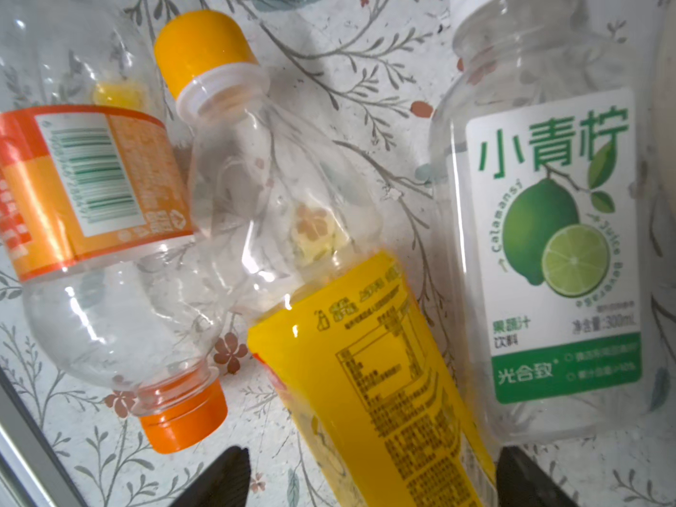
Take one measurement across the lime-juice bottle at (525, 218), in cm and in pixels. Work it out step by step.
Real size ≈ 6.1 cm
Opposite edges: (448, 223), (636, 213)
Size in the image = √((636 - 448)² + (223 - 213)²) = 188 px
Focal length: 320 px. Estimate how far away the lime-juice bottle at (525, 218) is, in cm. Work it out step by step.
Distance from the camera = focal length · real size / size in the image = 320 · 6.1 / 188 = 10.4 cm
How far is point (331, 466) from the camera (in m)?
0.107
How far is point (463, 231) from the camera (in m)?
0.109
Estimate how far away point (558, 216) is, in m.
0.106
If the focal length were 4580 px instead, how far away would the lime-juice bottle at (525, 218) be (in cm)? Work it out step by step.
Distance from the camera = focal length · real size / size in the image = 4580 · 6.1 / 188 = 148.6 cm
